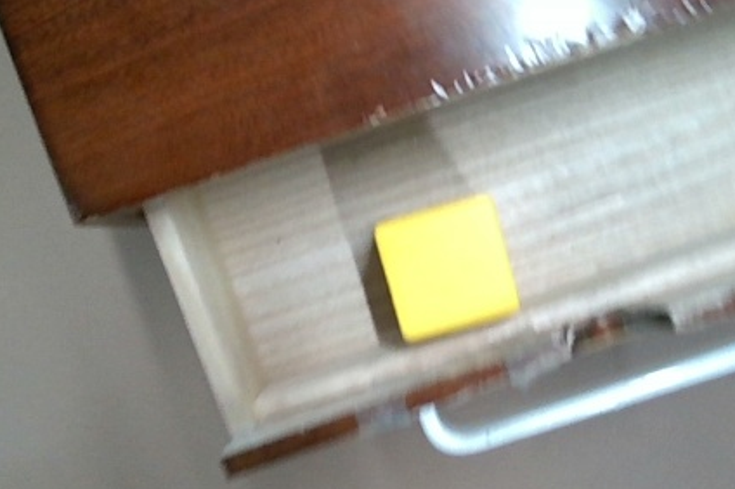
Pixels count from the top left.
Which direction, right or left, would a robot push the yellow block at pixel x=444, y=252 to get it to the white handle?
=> right
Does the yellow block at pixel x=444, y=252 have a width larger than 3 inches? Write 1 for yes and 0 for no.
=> 0
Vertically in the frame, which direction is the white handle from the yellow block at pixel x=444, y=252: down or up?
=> down
